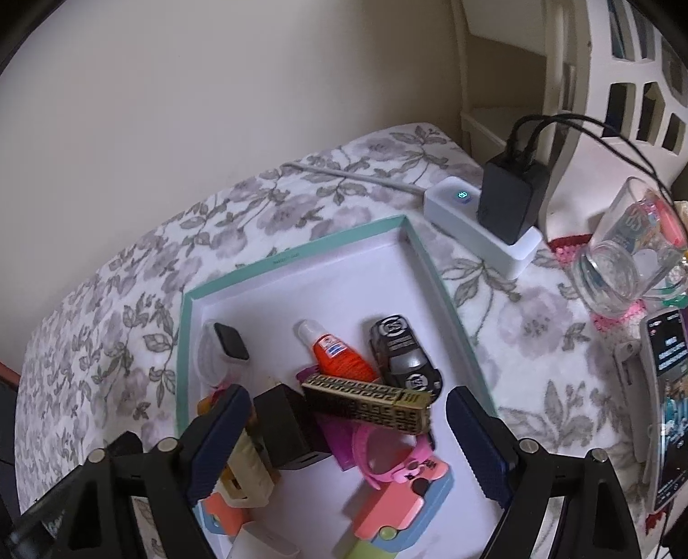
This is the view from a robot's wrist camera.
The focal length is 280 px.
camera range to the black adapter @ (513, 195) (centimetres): 16.3
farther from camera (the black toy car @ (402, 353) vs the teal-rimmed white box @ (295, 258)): teal-rimmed white box
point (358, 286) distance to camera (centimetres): 23.8
